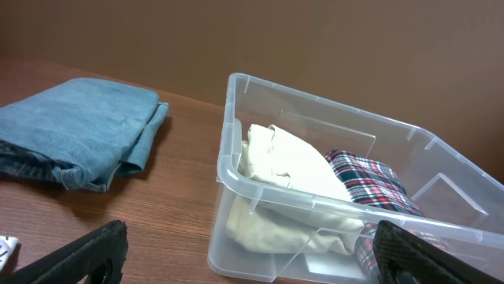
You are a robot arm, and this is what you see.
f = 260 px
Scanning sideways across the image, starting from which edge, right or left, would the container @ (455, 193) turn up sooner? right
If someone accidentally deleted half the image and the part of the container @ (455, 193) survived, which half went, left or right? left
